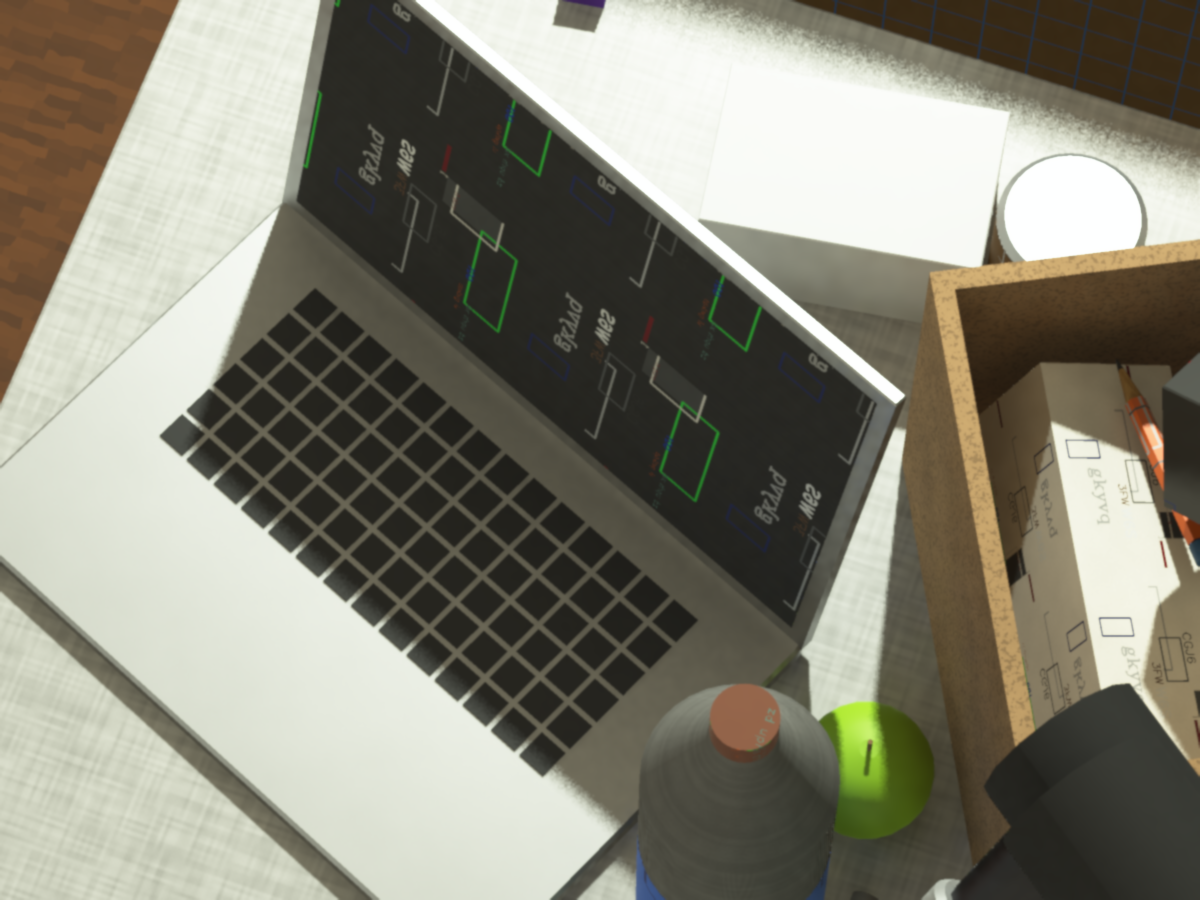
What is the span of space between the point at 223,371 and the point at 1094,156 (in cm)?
46.1

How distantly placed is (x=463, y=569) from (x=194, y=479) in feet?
0.468

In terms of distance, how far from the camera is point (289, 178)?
252.3cm

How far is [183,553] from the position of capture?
2465 mm

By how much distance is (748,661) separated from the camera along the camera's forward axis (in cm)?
244.3

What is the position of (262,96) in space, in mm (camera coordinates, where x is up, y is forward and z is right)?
(183, 2578, -174)

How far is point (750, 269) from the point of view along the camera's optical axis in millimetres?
2294

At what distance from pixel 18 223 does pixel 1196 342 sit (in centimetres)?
133.8

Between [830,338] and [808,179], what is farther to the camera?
[808,179]

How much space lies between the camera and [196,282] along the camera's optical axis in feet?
8.283

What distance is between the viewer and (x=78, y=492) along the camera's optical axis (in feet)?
8.128

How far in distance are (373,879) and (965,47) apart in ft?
3.556

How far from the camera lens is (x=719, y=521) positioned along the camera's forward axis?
7.970 feet

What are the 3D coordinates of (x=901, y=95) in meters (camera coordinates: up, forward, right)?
(0.177, 2.496, 0.151)

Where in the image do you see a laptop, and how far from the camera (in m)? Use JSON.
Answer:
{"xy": [451, 477], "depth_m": 2.480}

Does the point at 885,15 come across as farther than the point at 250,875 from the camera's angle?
Yes

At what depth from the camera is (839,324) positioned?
2.528 metres
